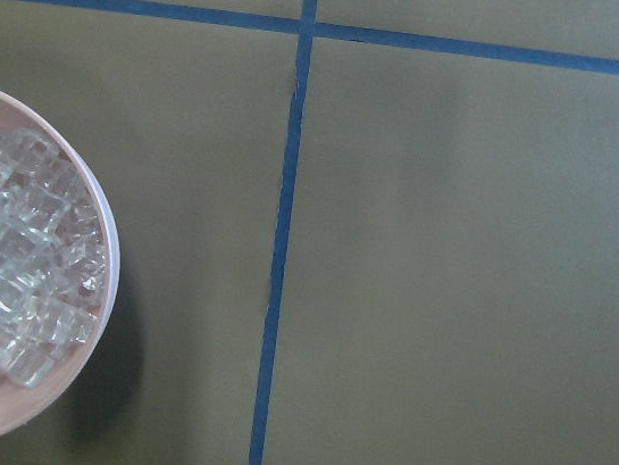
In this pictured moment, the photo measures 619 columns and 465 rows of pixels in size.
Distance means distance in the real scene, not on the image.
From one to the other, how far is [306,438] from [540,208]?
0.24m

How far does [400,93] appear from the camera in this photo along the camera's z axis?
378 mm

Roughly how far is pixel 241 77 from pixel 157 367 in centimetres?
21.6

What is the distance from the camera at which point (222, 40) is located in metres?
0.37

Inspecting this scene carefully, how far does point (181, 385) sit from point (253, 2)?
27.8 cm

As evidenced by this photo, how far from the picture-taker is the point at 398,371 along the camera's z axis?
1.259ft

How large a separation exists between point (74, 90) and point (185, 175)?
0.10m

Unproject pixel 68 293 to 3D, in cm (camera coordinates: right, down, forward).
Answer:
(-15.0, 3.8, 32.4)

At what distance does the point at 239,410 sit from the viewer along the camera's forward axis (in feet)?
1.25

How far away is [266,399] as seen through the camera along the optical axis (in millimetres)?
380

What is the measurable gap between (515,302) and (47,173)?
12.98 inches

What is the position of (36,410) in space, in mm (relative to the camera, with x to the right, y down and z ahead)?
(-149, 98, 282)

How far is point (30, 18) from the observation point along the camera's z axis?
0.37 meters

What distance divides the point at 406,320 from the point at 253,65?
0.21 m

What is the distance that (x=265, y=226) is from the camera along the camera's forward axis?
377 mm

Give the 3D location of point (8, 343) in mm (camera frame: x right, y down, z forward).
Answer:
(-186, 69, 319)

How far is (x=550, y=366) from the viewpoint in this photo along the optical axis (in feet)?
1.27

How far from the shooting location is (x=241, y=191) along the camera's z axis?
37.5cm
